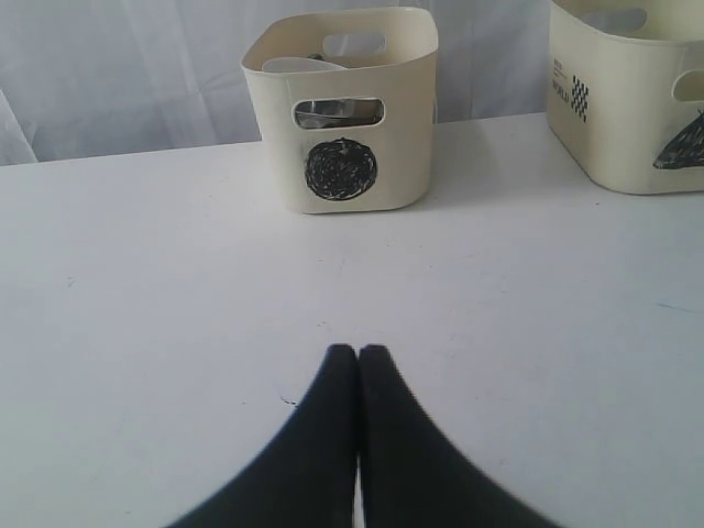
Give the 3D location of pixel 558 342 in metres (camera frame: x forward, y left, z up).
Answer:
(0.356, -0.136, -0.067)

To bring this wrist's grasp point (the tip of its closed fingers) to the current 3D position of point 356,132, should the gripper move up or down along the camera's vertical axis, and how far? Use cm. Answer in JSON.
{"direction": "up", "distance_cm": 12.5}

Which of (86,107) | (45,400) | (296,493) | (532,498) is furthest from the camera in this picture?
(86,107)

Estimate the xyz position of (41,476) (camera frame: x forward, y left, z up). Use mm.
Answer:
(306, 173, -133)

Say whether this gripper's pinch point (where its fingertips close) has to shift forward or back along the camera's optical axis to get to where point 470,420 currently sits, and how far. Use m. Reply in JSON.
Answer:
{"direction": "forward", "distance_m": 0.190}

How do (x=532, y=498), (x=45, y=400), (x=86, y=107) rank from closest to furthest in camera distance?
1. (x=532, y=498)
2. (x=45, y=400)
3. (x=86, y=107)

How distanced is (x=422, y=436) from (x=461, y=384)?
266 millimetres

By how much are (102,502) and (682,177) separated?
0.50m

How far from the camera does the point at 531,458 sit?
28.6cm

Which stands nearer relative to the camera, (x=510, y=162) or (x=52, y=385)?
(x=52, y=385)

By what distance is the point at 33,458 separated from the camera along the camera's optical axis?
31.7cm

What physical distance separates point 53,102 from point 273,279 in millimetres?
514

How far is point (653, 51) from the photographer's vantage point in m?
0.42

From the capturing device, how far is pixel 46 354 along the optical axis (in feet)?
1.30

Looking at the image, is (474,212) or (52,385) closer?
(52,385)

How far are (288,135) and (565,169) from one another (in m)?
0.29

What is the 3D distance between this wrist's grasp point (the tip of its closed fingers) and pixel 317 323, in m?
0.28

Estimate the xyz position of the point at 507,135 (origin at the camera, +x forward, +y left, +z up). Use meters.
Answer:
(0.657, -0.190, 0.125)

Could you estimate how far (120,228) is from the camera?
0.55 meters

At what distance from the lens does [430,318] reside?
1.273 ft

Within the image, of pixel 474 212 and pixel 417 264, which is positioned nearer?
pixel 417 264

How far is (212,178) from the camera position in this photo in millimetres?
633

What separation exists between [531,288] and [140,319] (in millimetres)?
300

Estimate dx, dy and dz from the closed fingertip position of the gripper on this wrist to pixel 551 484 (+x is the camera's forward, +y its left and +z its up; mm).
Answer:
(153, -99, -90)

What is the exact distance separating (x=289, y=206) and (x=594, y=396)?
0.33m

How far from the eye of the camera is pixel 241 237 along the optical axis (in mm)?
514

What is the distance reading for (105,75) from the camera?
739 millimetres
